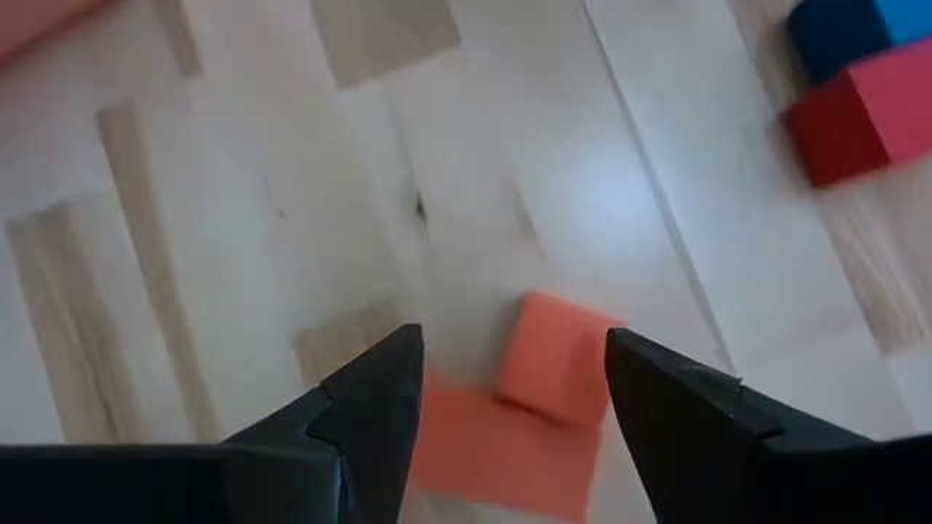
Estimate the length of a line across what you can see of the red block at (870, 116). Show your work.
Physical size ≈ 2.8 cm
Edges: (853, 64), (886, 166)
Apparent size = sqrt((886 - 853)^2 + (166 - 64)^2) = 107 px
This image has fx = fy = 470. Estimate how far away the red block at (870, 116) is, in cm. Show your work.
Depth = focal length * physical size / apparent size = 470 * 2.8 / 107 = 12.3 cm
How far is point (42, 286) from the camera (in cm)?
16.6
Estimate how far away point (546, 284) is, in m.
0.15
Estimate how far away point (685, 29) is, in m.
0.15
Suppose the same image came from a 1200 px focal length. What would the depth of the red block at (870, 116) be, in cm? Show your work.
Depth = focal length * physical size / apparent size = 1200 * 2.8 / 107 = 31.4 cm
